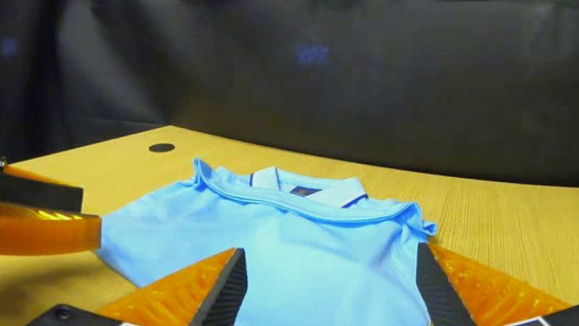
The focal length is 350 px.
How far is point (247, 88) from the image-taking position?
645 millimetres

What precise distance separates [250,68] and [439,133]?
1.221 feet

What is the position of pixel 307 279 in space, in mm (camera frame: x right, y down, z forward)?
(14, 124, 298)

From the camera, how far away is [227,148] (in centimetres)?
67.6

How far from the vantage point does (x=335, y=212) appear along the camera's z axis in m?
0.414

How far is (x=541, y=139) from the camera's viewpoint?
1.421ft

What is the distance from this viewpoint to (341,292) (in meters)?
0.276

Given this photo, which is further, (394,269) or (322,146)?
(322,146)

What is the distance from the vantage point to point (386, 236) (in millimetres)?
350

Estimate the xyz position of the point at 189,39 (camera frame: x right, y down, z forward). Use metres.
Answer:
(-0.222, -0.286, 0.656)

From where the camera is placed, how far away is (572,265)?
0.815ft

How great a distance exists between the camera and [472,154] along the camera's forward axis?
503 millimetres

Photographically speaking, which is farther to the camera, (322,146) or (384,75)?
(322,146)

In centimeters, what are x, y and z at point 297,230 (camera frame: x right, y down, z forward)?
(0.7, 8.7, 37.9)

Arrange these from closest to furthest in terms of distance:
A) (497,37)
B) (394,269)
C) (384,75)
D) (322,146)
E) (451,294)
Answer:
1. (451,294)
2. (394,269)
3. (497,37)
4. (384,75)
5. (322,146)

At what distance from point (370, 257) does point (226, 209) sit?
0.662 feet

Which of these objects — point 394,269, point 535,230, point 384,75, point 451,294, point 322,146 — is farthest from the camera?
point 322,146

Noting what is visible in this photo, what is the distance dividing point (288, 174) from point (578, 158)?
1.610 ft

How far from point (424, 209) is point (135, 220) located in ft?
1.212

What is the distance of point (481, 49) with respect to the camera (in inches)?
16.76

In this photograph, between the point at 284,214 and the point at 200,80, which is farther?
the point at 200,80

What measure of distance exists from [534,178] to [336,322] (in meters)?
0.446

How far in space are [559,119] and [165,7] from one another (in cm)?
82.2
